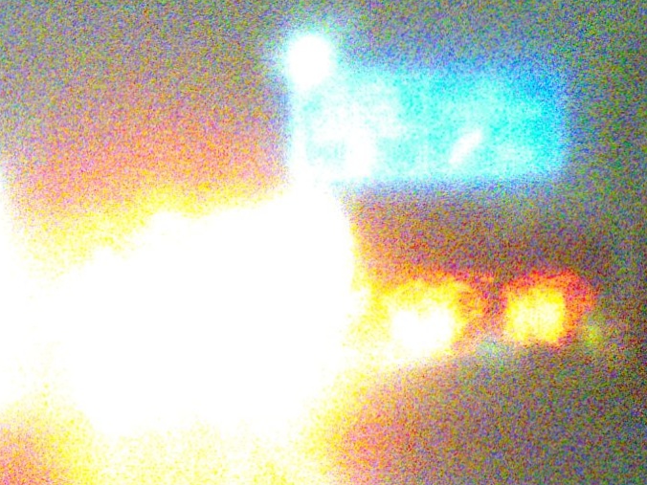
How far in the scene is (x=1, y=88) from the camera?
191 ft

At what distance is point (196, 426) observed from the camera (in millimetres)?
35682

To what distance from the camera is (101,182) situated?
191 ft

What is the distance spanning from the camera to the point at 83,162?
58444mm

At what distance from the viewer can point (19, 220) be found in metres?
58.1

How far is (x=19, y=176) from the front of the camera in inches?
2292
